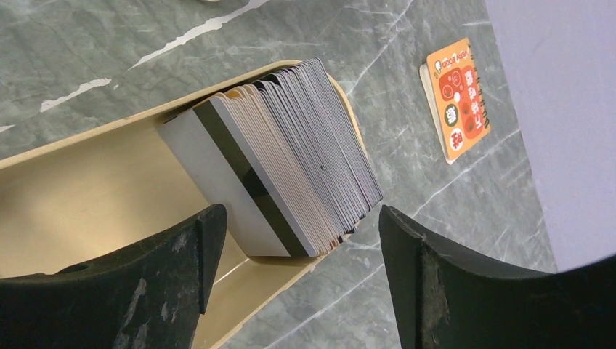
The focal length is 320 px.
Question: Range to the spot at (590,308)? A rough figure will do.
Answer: 4 centimetres

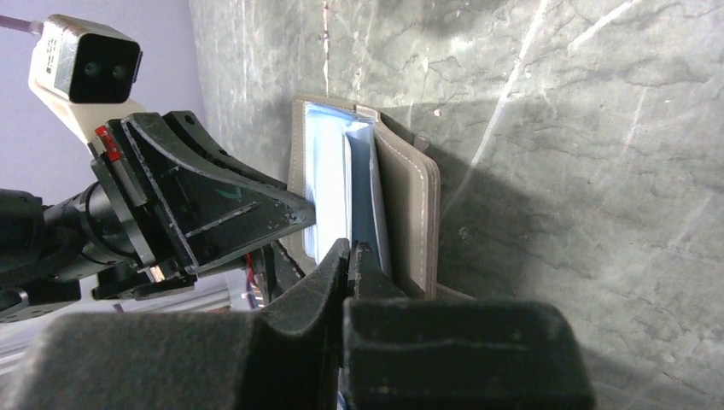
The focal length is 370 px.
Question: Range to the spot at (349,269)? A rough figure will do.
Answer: 12 centimetres

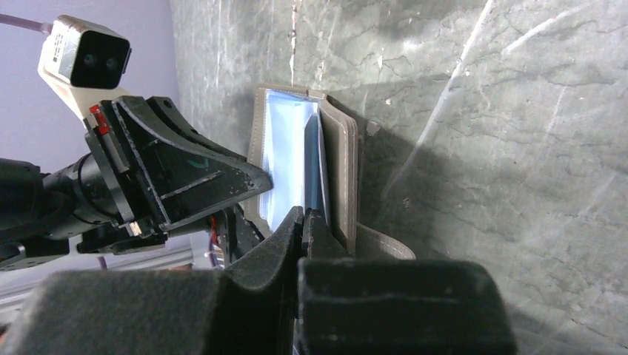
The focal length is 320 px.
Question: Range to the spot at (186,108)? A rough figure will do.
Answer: 58 centimetres

